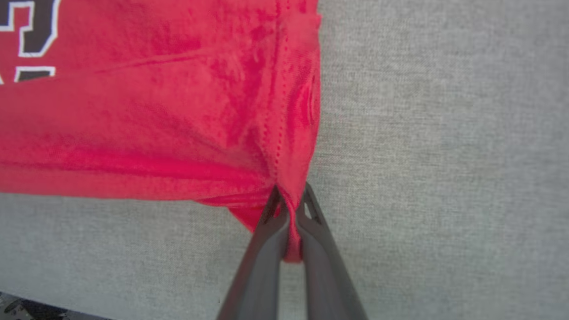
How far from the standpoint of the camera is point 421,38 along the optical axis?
0.116m

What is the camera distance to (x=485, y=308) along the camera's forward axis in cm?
12.2

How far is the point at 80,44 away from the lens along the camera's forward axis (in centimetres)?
12.4

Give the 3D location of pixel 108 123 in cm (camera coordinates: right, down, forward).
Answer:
(-9.1, -1.9, 12.2)

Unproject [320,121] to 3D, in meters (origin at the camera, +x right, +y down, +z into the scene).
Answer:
(0.018, -0.019, 0.120)

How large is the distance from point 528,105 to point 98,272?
0.251 meters

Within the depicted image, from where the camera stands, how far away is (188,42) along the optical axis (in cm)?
11.9

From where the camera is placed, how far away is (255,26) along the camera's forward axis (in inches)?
4.49

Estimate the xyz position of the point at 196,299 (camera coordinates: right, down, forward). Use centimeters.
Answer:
(-5.1, 8.1, 13.7)

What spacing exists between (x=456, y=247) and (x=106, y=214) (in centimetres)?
19.1

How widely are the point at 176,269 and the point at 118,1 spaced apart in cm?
14.5

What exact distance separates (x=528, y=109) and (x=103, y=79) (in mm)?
211

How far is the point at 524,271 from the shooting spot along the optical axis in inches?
4.69

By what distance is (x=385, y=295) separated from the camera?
0.414ft

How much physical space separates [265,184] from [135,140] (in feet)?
0.236

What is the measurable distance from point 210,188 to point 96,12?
109 mm

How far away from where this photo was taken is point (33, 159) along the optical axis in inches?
5.05

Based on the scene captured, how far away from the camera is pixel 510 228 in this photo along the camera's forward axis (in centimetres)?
11.8
